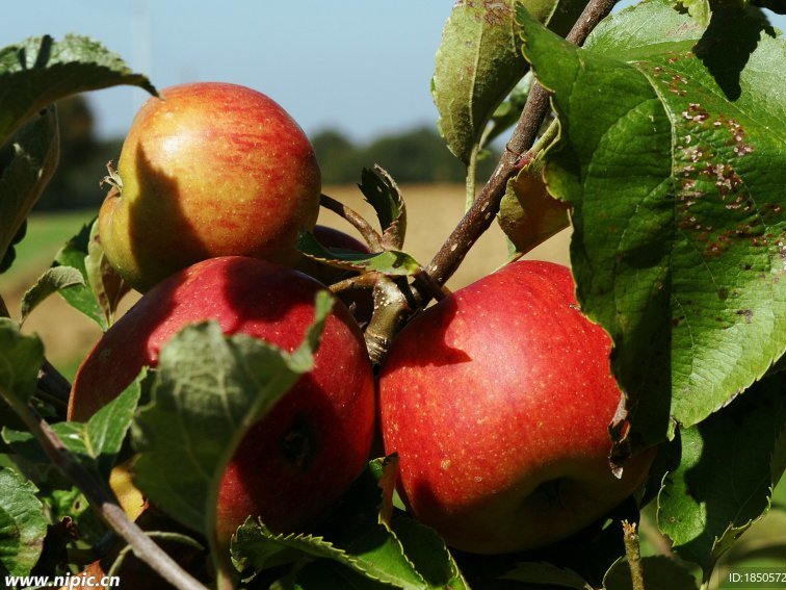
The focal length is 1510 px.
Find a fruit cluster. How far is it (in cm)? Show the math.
Pixel: (435, 385)
Edge pixels: (115, 181), (609, 509)
Size in pixels = √((609 - 115)² + (509 - 181)²) = 593 px
Real size ≈ 16.3 cm
Depth = focal length · real size / size in pixels = 1510 · 16.3 / 593 = 41.5 cm
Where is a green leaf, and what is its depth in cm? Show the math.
Pixel: (210, 412)
Edge pixels: (151, 499), (320, 292)
Size in pixels = √((320 - 151)² + (499 - 292)²) = 267 px
Real size ≈ 5.8 cm
Depth = focal length · real size / size in pixels = 1510 · 5.8 / 267 = 32.8 cm
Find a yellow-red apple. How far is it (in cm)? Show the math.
Pixel: (208, 183)
Edge pixels: (102, 236), (304, 134)
Size in pixels = √((304 - 102)² + (236 - 134)²) = 226 px
Real size ≈ 6.7 cm
Depth = focal length · real size / size in pixels = 1510 · 6.7 / 226 = 44.8 cm
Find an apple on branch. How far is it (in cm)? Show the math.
Pixel: (297, 420)
Edge pixels: (151, 290), (357, 476)
Size in pixels = √((357 - 151)² + (476 - 290)²) = 278 px
Real size ≈ 7.4 cm
Depth = focal length · real size / size in pixels = 1510 · 7.4 / 278 = 40.2 cm
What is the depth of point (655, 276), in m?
0.375
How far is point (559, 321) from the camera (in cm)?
41.9
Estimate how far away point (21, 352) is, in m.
0.341
